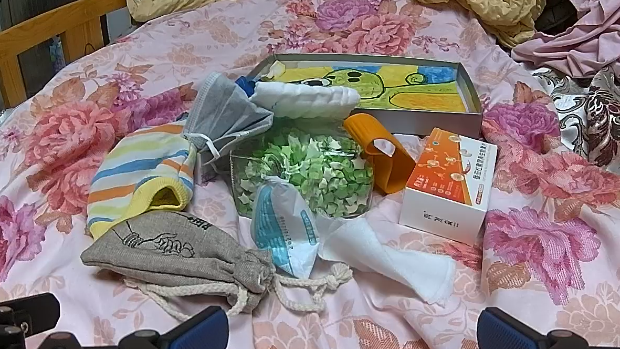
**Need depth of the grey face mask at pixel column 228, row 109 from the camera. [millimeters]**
Around 351 millimeters.

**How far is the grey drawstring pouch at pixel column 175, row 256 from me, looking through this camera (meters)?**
Estimated at 0.252 meters.

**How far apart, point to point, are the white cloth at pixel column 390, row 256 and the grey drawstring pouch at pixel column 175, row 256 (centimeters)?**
Roughly 15.2 centimeters.

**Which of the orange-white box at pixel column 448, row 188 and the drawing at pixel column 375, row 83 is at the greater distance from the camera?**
The drawing is further away.

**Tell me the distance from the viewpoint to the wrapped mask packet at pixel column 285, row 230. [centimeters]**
Approximately 29.0 centimeters.

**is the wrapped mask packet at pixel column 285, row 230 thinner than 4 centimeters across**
No

